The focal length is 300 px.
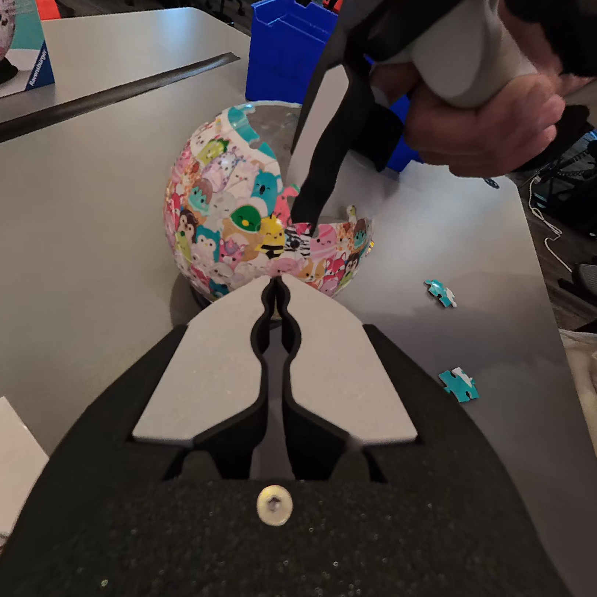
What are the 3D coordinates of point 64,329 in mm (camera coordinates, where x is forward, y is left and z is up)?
(173, 145, -19)

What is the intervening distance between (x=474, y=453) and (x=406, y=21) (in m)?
0.146

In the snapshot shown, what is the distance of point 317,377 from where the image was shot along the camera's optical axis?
0.078 meters

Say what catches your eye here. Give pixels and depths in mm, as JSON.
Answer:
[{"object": "table", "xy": [41, 252], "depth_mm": 195}]

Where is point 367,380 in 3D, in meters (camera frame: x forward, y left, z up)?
(0.077, -0.017, -0.021)

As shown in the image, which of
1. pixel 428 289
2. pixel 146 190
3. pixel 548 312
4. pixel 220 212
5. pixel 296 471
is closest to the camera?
pixel 220 212

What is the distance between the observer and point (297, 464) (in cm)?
17.9

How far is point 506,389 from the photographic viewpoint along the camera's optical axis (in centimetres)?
28.3

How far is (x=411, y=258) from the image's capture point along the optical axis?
1.155 feet

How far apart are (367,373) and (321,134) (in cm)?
10.4

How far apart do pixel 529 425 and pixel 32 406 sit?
0.362 m

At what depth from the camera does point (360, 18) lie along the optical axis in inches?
4.73

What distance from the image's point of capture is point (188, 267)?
6.11 inches

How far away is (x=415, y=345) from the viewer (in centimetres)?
27.4

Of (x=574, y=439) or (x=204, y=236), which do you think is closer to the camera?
(x=204, y=236)

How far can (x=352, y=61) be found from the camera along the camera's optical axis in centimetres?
13.4

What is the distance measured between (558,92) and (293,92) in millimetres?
360

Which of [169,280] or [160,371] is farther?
[169,280]
